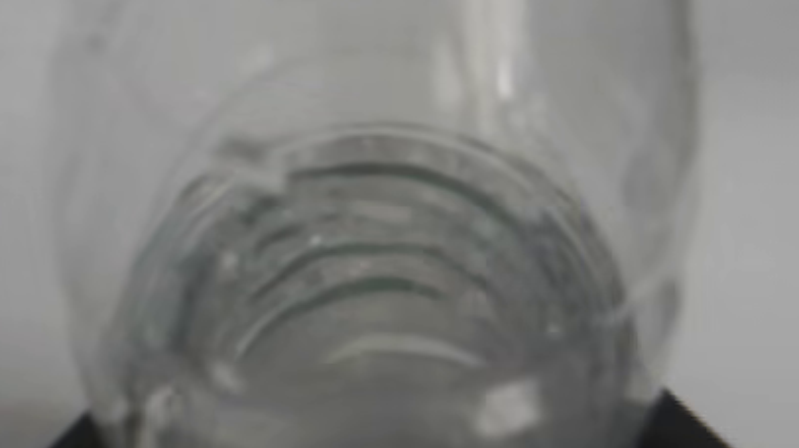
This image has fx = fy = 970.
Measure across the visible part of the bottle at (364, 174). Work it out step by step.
Real size ≈ 15.4 cm
Edges: (56, 174), (691, 174)
Apparent size = 691 − 56 = 635 px
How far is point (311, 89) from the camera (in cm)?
26.4
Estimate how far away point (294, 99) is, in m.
0.260
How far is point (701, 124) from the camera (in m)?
0.246
